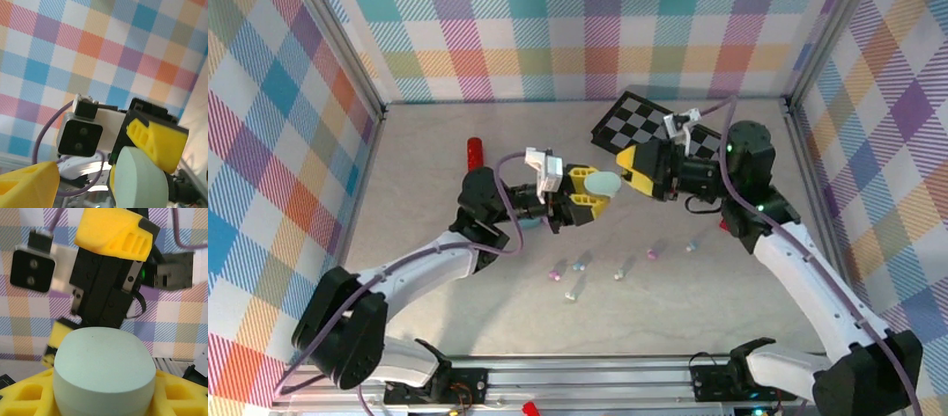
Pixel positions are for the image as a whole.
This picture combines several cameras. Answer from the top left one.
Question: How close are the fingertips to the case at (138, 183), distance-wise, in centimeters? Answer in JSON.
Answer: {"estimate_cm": 1.5}

